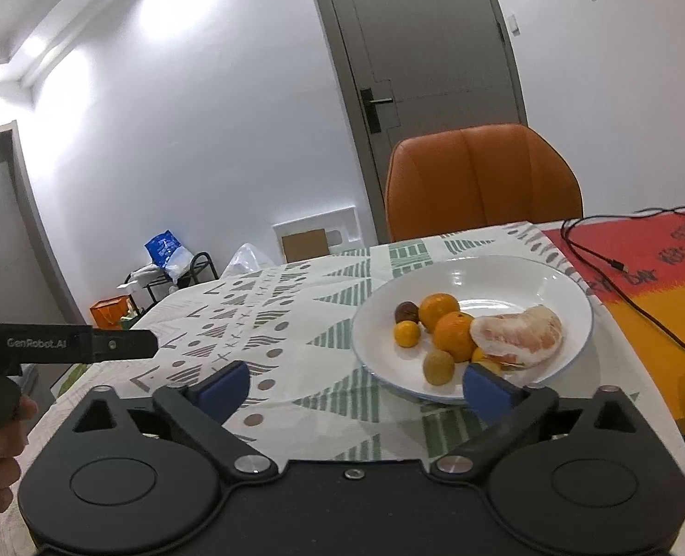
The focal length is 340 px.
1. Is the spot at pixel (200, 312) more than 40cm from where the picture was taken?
Yes.
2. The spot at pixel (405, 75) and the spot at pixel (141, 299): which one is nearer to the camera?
The spot at pixel (405, 75).
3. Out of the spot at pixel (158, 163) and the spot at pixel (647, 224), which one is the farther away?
The spot at pixel (158, 163).
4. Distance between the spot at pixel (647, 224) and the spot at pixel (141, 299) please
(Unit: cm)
251.0cm.
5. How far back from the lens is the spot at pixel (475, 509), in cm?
4.3cm.
